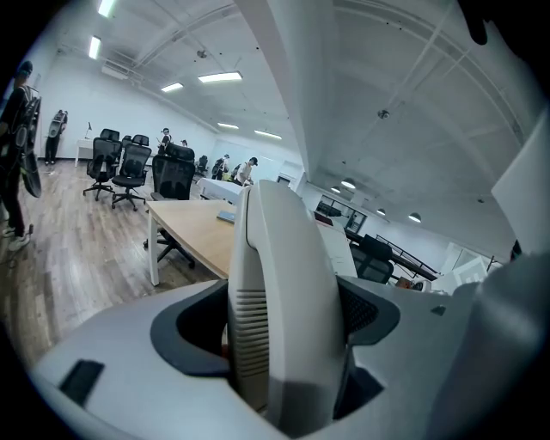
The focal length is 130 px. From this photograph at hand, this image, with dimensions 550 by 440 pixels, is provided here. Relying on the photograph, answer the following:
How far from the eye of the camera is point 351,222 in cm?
626.2

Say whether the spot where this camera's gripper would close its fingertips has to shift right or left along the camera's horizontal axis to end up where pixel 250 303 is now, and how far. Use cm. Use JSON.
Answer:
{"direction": "left", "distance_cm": 2.4}

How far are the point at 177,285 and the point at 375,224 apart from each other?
25.706 ft

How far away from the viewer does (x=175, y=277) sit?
1.018m

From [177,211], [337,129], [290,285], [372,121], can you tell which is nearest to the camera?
[290,285]

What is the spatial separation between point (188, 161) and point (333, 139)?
14.296ft

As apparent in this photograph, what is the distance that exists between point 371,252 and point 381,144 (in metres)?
3.571

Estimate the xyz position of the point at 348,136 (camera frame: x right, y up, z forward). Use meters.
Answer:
(2.151, 2.451, 3.286)

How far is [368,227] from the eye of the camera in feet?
19.707

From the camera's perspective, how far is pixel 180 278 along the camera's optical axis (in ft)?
3.393

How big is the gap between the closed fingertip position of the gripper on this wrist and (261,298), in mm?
39

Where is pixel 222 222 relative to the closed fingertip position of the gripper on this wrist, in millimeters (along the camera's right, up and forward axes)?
(-406, 17, 791)

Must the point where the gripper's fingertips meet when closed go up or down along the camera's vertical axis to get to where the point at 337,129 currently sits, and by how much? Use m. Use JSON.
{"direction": "up", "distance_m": 2.666}

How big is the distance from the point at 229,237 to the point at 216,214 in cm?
32.6

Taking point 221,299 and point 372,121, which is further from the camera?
point 372,121

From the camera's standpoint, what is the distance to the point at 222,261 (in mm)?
545

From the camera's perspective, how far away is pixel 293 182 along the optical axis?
18.994 ft

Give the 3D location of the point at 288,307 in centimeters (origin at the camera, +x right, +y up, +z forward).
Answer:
(0.6, -4.5, 5.7)

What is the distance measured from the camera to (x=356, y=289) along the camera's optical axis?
0.063 metres

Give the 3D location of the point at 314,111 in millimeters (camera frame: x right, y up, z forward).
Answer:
(619, 1784, 1797)

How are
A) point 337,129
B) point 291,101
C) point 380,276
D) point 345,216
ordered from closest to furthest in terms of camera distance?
point 380,276 < point 291,101 < point 337,129 < point 345,216

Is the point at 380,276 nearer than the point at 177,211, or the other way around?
the point at 177,211

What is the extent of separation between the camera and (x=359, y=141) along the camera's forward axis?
3.239 meters

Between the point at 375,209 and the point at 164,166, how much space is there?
786.4 centimetres

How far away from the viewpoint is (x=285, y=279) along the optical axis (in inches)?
2.53

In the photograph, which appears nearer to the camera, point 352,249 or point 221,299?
point 221,299

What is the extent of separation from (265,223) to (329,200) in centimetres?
700.8
